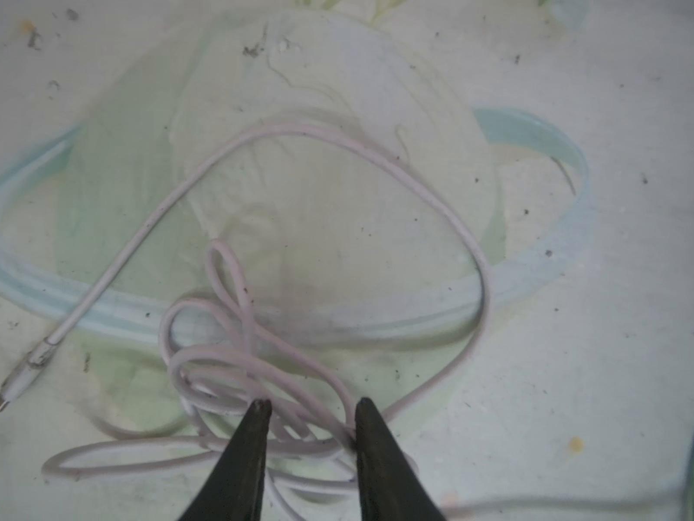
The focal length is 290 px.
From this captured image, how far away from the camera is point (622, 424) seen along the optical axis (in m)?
0.145

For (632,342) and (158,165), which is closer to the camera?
(158,165)

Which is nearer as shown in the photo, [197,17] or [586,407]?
[197,17]

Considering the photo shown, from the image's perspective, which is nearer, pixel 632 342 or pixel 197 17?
pixel 197 17

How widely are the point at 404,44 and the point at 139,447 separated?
0.665 feet

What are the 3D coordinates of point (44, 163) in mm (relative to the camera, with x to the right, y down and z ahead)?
(-134, -40, 113)

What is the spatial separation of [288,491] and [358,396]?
0.050 meters

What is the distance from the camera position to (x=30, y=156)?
0.366 feet

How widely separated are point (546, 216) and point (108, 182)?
19.3 centimetres

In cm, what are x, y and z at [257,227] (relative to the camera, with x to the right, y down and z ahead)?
(-4.0, -1.4, 12.4)

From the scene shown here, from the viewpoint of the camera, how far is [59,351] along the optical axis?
0.116 meters

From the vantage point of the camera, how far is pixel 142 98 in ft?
0.381

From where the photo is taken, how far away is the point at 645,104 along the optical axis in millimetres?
142

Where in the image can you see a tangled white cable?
(356, 149)

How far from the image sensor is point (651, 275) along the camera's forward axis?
0.145 m

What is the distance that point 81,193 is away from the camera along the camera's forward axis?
11.5cm

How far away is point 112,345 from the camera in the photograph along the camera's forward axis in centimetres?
11.9

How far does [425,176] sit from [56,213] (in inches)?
6.43
